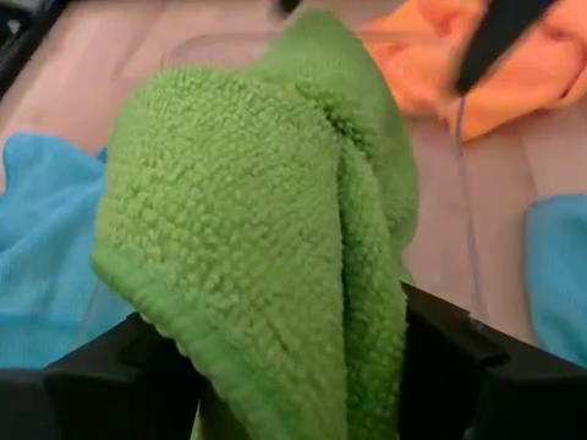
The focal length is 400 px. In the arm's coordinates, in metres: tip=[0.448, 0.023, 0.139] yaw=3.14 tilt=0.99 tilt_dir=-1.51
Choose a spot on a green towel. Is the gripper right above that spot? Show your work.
Green towel: at (257, 226)
Where the gripper would land: (284, 292)
Offset right in the picture ~ -0.004 m
Offset up in the picture ~ -0.009 m (measured in the arm's xy plane; from this camera angle, the point appears above the landing spot)
Picture right, in the arm's axes = (cos(yaw), sin(yaw)) = (cos(3.14), sin(3.14)) = (-1.000, 0.002)
Picture up, in the arm's axes = (-sin(yaw), cos(yaw)) = (-0.002, -1.000)
Move = offset right * picture right + offset up * picture up = -0.004 * (-1.000, 0.002) + (-0.009) * (-0.002, -1.000) = (0.004, 0.009) m
Goal = tip + move = (0.448, 0.023) + (0.004, 0.009) = (0.452, 0.032) m
Distance to move = sqrt(0.004**2 + 0.009**2) = 0.010 m
Lined up (within 0.02 m)? 0.010 < 0.02, so yes
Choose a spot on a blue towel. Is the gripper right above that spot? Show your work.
Blue towel: at (4, 295)
Where the gripper would land: (284, 292)
Offset right in the picture ~ -0.164 m
Offset up in the picture ~ 0.054 m
Picture right, in the arm's axes = (cos(yaw), sin(yaw)) = (cos(3.14), sin(3.14)) = (-1.000, 0.002)
Picture up, in the arm's axes = (-sin(yaw), cos(yaw)) = (-0.002, -1.000)
Move = offset right * picture right + offset up * picture up = -0.164 * (-1.000, 0.002) + 0.054 * (-0.002, -1.000) = (0.164, -0.054) m
Goal = tip + move = (0.448, 0.023) + (0.164, -0.054) = (0.612, -0.031) m
Distance to move = sqrt(0.164**2 + (-0.054)**2) = 0.173 m
Lined up (within 0.02 m)? 0.173 >= 0.02, so no
